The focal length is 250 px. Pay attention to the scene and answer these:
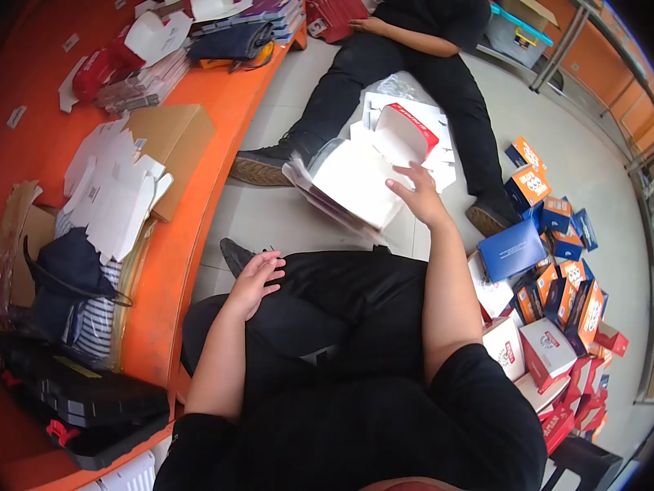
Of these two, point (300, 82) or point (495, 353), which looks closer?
point (495, 353)

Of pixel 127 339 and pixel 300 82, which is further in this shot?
pixel 300 82

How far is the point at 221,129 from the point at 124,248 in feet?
1.202

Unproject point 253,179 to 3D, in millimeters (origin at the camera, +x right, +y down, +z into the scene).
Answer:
(-195, -179, 645)

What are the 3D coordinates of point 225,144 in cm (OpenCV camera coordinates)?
(-23.3, -23.8, 52.2)

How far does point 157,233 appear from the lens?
1.501 ft

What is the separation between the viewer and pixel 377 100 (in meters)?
0.797

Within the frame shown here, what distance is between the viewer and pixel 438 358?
0.307 m

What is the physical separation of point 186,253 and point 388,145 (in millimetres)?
637

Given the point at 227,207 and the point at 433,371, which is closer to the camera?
the point at 433,371

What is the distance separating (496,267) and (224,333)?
0.593 metres

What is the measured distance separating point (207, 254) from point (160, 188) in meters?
0.285

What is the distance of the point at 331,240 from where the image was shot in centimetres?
66.6

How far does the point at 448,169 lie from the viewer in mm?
718

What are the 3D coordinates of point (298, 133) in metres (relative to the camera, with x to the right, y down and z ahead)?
(-0.078, -0.323, 0.676)

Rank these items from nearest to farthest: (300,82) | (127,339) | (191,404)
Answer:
(191,404) → (127,339) → (300,82)

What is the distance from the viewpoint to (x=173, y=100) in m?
0.588

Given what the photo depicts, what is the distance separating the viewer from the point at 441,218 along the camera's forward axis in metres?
0.361

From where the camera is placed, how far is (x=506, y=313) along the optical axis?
546mm

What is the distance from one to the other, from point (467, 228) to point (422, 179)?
39.9 centimetres

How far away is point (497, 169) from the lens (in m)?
0.663

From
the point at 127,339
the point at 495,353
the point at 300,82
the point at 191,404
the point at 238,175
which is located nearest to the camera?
the point at 191,404

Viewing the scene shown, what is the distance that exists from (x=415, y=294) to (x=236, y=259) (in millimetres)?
386
